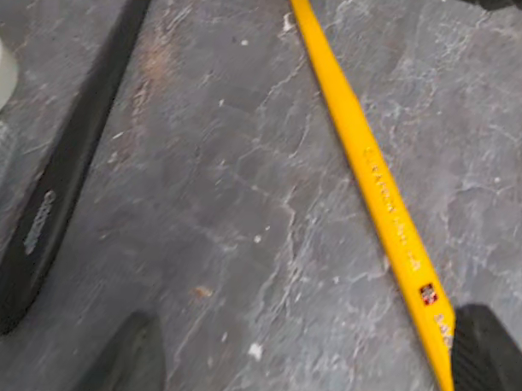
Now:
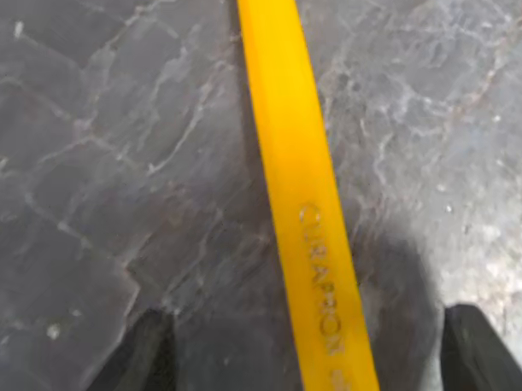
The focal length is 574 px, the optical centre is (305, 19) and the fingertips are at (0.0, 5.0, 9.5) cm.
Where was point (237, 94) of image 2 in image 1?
[323, 117]
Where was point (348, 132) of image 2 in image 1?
[375, 128]
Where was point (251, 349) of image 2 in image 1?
[352, 233]
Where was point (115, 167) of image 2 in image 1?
[274, 157]
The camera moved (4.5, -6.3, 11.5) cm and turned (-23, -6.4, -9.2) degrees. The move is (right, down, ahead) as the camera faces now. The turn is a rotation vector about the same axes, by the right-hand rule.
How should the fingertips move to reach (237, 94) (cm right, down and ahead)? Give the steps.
In image 1: (323, 117)
Lens distortion: small
Without the rotation = (323, 117) rotated by (23, 6.4, 9.2) degrees = (392, -109)
Disparity in y = -109 - 94 = -203 px
Pixels from centre = -109 - 19 = -128 px
Depth = (focal length * move down - pixels from centre * move ahead) / disparity = (574 * (-6.3) - (-128) * 11.5) / (-203) = (-3616.2 - (-1472)) / (-203) = -2144.2 / (-203) = 10.6 cm
Right of the camera = (x - centre x) * depth / focal length = (237 - 305) * 10.6 / 574 = -1.3 cm
Down from the camera = (y - centre y) * depth / focal length = (94 - 19) * 10.6 / 574 = 1.4 cm
From the fingertips = (right, down, depth) - fingertips = (-1.3, 1.4, 10.6) - (0.0, 5.0, 9.5) = (-1.3, -3.6, 1.1) cm
Is that point where the fingertips would close? no
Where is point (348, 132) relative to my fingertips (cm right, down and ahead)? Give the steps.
In image 1: (375, 128)
Lens distortion: small
Without the rotation = (375, 128) rotated by (23, 6.4, 9.2) degrees = (442, -89)
Disparity in y = -89 - 132 = -221 px
Pixels from centre = -89 - 19 = -108 px
Depth = (focal length * move down - pixels from centre * move ahead) / disparity = (574 * (-6.3) - (-108) * 11.5) / (-221) = (-3616.2 - (-1242)) / (-221) = -2374.2 / (-221) = 10.7 cm
Right of the camera = (x - centre x) * depth / focal length = (348 - 305) * 10.7 / 574 = 0.8 cm
Down from the camera = (y - centre y) * depth / focal length = (132 - 19) * 10.7 / 574 = 2.1 cm
From the fingertips = (right, down, depth) - fingertips = (0.8, 2.1, 10.7) - (0.0, 5.0, 9.5) = (0.8, -2.9, 1.2) cm
Is that point where the fingertips would close? no
